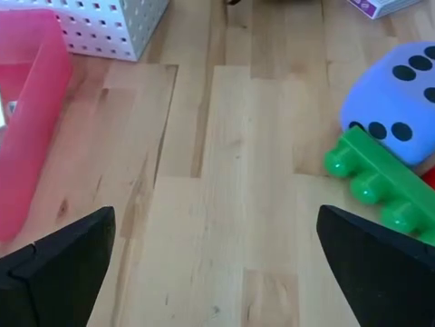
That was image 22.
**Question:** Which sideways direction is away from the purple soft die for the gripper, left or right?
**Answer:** left

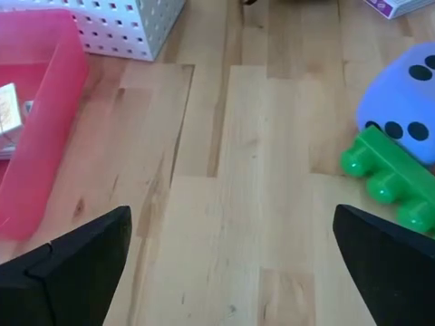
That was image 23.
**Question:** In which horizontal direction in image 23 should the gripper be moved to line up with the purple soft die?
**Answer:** right

